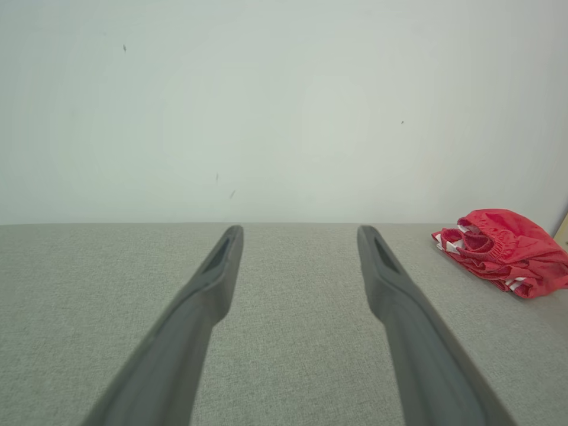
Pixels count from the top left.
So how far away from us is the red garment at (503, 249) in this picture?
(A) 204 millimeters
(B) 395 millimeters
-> (B) 395 millimeters
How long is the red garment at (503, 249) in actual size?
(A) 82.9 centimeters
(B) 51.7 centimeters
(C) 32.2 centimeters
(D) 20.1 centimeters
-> (D) 20.1 centimeters
